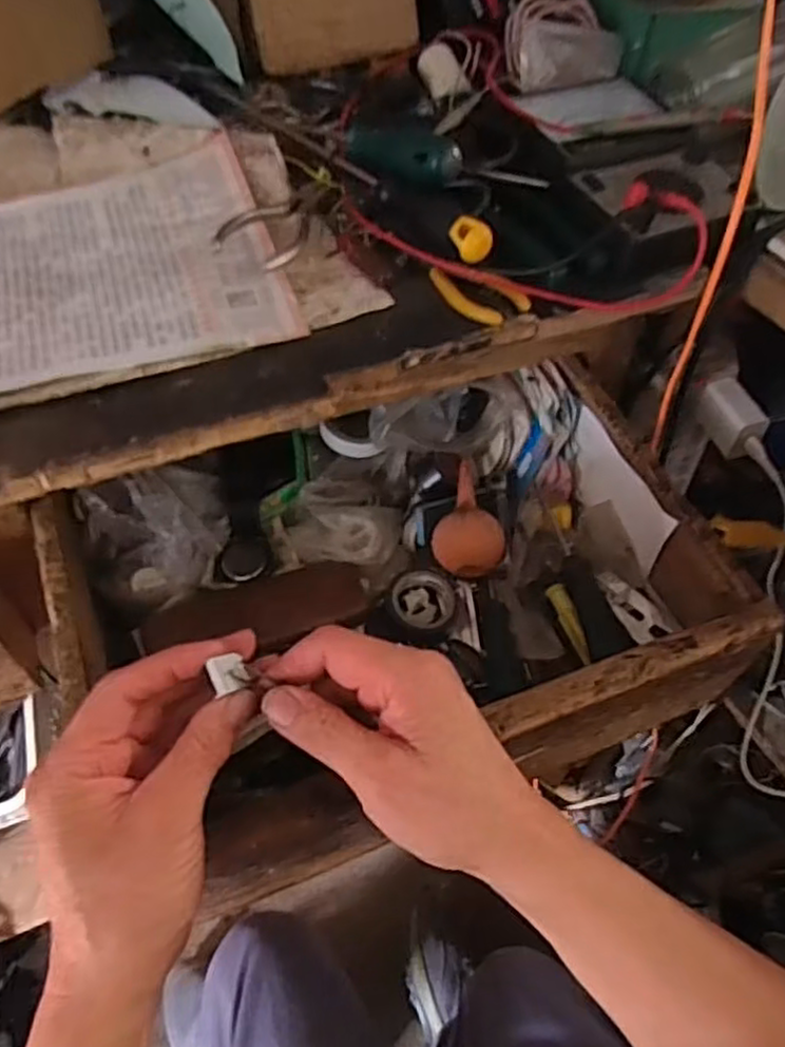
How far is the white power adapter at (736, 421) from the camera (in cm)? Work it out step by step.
Endpoints: (711, 379), (759, 439)
Physical size: about 6.3 cm
Apparent size = sqrt((759 - 711)^2 + (439 - 379)^2) = 77 px
Focal length: about 740 px
Distance = focal length * physical size / apparent size = 740 * 6.3 / 77 = 60.5 cm
